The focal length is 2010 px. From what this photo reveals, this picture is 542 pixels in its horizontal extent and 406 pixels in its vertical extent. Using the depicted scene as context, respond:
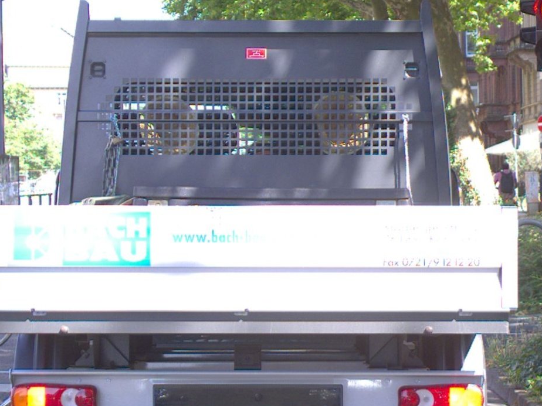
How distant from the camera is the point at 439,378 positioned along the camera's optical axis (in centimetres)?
829

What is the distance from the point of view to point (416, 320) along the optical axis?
765cm

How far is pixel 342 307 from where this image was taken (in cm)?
768

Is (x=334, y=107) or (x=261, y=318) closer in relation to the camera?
(x=261, y=318)

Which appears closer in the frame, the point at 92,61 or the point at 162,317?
the point at 162,317

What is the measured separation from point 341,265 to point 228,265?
43 centimetres

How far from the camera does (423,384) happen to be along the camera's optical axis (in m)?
8.07

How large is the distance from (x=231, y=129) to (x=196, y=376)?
161 centimetres

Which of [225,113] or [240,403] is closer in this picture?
[240,403]

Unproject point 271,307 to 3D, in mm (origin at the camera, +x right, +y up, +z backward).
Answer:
(4, -398, -7677)

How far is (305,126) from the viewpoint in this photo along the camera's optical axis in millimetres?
10055

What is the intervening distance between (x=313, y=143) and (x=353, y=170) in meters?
0.25

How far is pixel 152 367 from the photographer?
9188 mm

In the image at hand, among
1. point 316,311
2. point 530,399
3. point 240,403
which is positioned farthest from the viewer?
point 530,399

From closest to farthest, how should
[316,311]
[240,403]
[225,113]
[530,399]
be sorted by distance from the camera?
[316,311] < [240,403] < [225,113] < [530,399]

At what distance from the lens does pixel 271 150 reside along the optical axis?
10.1 metres

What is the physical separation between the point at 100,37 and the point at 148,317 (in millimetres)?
2751

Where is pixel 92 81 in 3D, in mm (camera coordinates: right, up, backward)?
(-894, 603, -10057)

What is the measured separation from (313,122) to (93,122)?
1.10 m

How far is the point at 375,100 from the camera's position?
10096 millimetres

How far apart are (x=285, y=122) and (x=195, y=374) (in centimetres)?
164

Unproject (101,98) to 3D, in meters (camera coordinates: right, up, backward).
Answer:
(-0.85, 0.52, -10.11)

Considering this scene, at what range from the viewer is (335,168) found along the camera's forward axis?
397 inches
